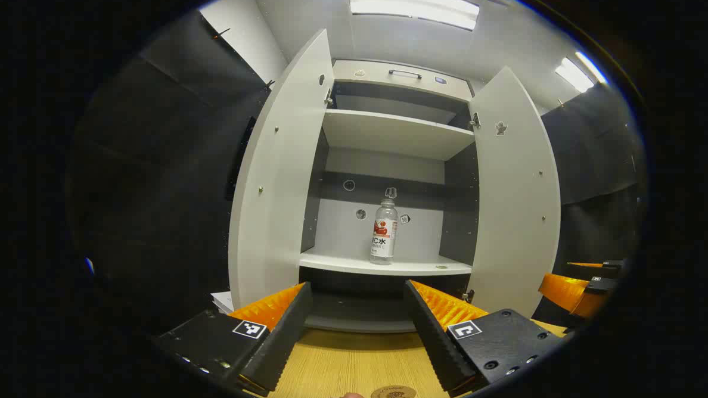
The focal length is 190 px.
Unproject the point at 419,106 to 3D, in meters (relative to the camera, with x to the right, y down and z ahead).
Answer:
(0.225, -0.366, 0.560)

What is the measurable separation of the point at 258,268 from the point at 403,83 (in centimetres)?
63.1

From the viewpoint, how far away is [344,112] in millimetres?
467

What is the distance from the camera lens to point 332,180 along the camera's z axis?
2.258ft

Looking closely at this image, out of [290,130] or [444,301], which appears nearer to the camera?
[444,301]

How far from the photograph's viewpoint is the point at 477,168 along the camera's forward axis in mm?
461

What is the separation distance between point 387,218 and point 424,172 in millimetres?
343

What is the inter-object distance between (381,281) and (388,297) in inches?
3.43

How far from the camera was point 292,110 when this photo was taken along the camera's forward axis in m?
0.25

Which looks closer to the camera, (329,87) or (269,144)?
(269,144)

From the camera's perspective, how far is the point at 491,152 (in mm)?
383

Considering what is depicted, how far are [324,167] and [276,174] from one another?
0.44 m

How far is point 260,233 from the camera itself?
0.21 metres

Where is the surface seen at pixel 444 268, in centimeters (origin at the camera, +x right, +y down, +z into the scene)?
(23.4, 20.5, 42.4)

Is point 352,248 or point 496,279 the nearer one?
point 496,279

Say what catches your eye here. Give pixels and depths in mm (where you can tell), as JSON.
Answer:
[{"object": "table", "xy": [348, 363]}, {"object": "bottle", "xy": [385, 232], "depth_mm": 463}, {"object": "cabinet", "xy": [397, 131], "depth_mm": 531}, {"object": "coaster", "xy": [393, 394]}]

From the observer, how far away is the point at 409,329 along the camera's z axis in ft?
1.28

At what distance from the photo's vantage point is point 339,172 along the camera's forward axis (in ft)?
2.27
